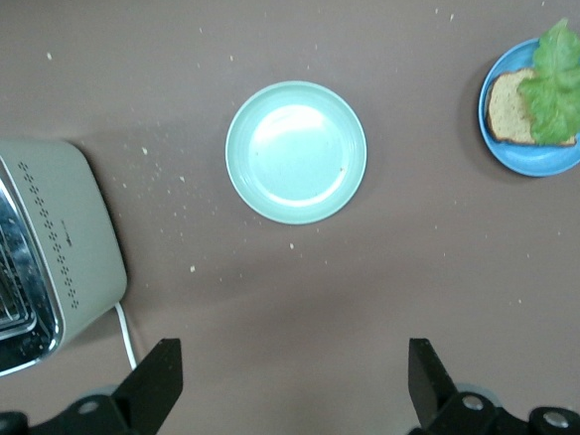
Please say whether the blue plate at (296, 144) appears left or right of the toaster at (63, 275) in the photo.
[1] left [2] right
[2] right
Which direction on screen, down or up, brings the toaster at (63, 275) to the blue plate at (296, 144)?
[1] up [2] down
[1] up
